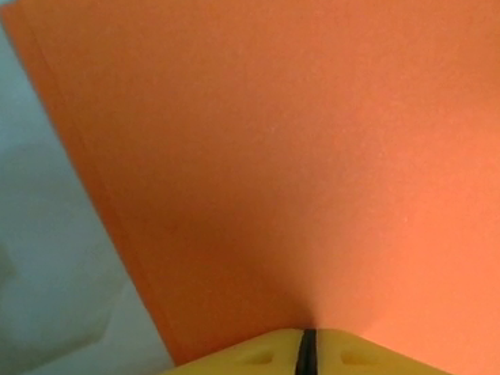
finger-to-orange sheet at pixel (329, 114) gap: 4.3 cm.
